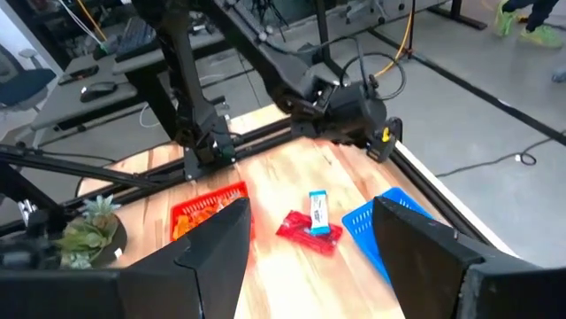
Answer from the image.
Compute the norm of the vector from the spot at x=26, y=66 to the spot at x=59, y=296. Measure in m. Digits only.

3.79

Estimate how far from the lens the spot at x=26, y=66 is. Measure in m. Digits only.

2.74

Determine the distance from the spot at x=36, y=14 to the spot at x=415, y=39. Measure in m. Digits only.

3.74

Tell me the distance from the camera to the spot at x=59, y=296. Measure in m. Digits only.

0.04

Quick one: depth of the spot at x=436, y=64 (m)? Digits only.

2.34

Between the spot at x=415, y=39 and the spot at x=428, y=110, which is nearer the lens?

spot at x=428, y=110

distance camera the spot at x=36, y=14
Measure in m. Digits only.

2.85

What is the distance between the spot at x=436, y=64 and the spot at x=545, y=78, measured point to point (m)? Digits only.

0.71

